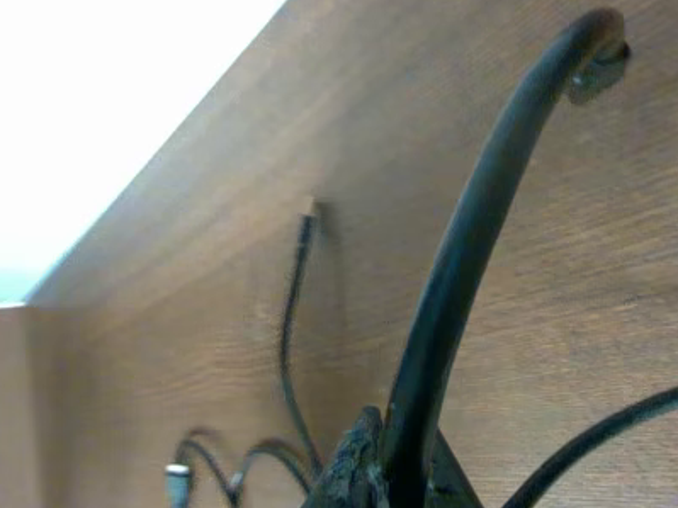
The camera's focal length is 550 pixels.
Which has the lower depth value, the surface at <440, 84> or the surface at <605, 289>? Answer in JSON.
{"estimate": "surface at <605, 289>"}
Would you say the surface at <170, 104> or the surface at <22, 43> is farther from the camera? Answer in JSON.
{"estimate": "surface at <170, 104>"}
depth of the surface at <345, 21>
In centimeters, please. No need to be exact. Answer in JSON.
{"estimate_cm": 33}
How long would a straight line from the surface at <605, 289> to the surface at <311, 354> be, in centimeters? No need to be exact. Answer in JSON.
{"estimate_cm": 21}
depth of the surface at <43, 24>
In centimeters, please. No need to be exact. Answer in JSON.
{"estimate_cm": 38}
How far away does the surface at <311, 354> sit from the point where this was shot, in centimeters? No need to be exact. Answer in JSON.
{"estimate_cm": 37}
